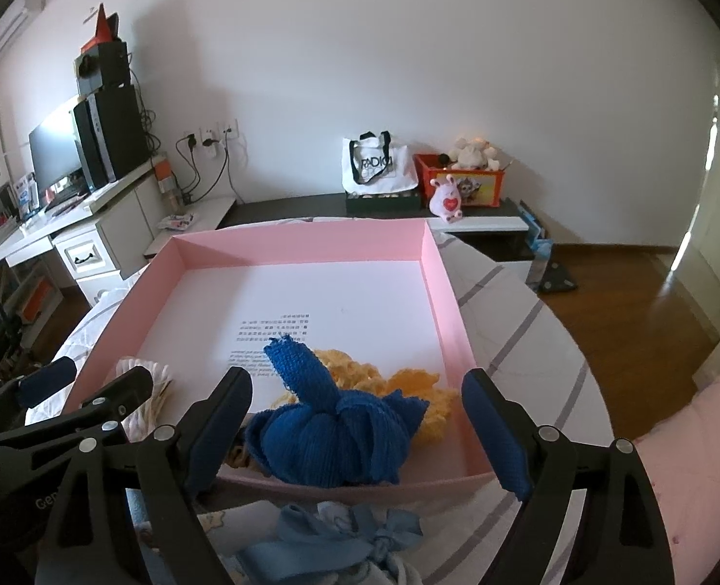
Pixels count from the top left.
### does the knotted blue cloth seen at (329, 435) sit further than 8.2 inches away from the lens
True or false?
false

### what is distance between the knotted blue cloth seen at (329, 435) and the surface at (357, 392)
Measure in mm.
The distance is about 26 millimetres.

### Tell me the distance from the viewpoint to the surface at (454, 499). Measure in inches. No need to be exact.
6 inches from the camera.

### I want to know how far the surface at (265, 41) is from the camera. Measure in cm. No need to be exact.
Maybe 86 centimetres.

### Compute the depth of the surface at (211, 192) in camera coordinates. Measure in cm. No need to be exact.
128 centimetres from the camera.

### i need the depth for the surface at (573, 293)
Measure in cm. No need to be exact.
141 centimetres, roughly.

